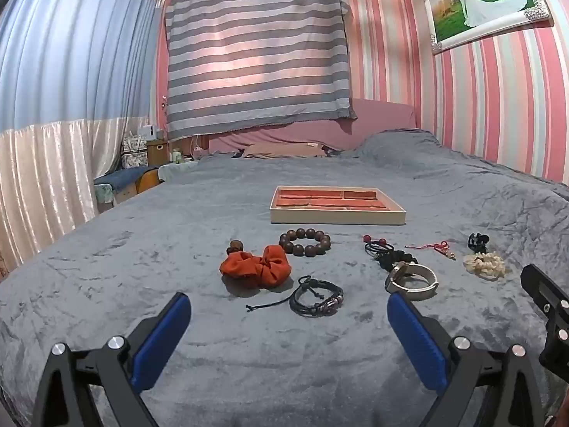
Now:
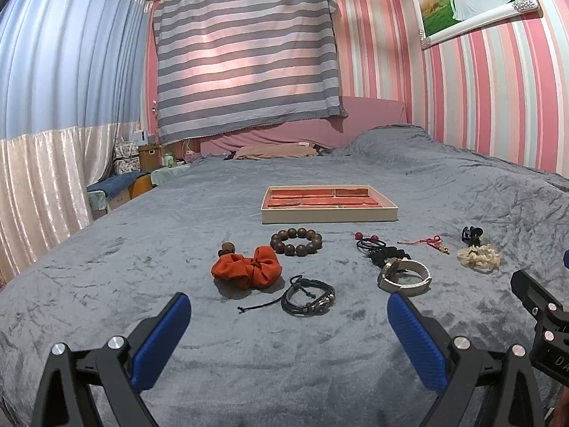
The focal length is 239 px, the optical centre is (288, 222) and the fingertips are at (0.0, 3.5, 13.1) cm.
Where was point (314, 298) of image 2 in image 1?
[322, 298]
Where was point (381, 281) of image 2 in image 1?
[388, 284]
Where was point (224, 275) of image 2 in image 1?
[233, 273]
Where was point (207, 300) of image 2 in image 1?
[215, 297]
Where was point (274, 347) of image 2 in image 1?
[282, 347]
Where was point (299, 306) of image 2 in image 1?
[307, 306]
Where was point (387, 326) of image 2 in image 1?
[390, 328]
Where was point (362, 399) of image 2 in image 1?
[368, 400]
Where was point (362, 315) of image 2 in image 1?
[369, 318]
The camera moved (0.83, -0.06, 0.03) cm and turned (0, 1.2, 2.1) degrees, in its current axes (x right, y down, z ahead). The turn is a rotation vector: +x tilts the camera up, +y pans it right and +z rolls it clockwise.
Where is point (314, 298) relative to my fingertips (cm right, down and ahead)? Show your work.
Same point in image 1: (322, 298)
Lens distortion: small
With the camera's turn undone = (322, 298) rotated by (0, -1.2, -2.1) degrees = (320, 297)
Parallax in x = 320 - 314 = 6 px, too small to triangulate
Estimated depth: about 29.6 cm
Right of the camera: about 3.4 cm
Down from the camera: about 9.8 cm
From the fingertips = (right, down, depth) - fingertips = (3.4, 9.8, 29.6) - (0.0, 3.5, 13.1) = (3.4, 6.3, 16.5) cm
Between the fingers? no
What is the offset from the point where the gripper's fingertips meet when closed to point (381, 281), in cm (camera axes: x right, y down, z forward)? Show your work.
Same point in image 1: (388, 284)
Lens distortion: small
With the camera's turn undone = (388, 284) rotated by (0, -1.2, -2.1) degrees = (384, 280)
Parallax in x = 384 - 381 = 3 px, too small to triangulate
Estimated depth: about 30.8 cm
Right of the camera: about 13.0 cm
Down from the camera: about 8.3 cm
From the fingertips = (right, down, depth) - fingertips = (13.0, 8.3, 30.8) - (0.0, 3.5, 13.1) = (13.0, 4.8, 17.7) cm
Between the fingers? no
